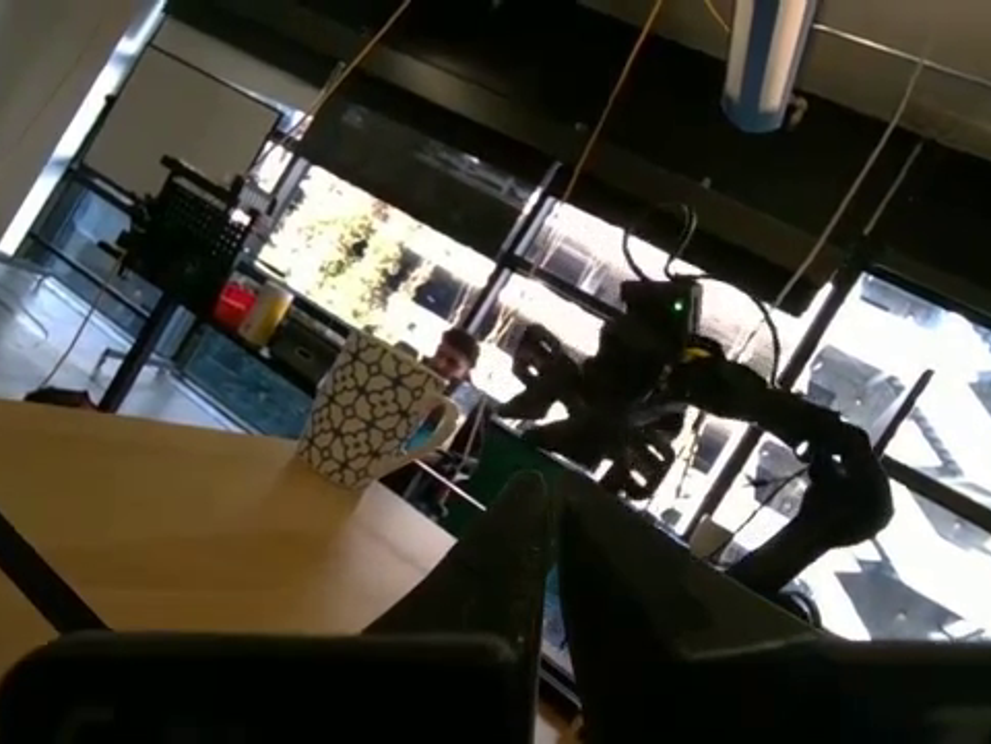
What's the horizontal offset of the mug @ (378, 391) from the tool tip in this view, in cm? Close to 8.7 cm left.
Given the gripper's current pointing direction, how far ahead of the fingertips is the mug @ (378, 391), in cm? Looks like 35.7 cm.
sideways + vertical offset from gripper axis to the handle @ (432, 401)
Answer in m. The gripper should go 0.049 m left and 0.130 m down.
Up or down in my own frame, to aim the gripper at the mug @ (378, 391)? In the tool frame, pointing straight at the mug @ (378, 391) requires the gripper to move down.
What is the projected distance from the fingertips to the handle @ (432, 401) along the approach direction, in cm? 36.4 cm along the approach axis.
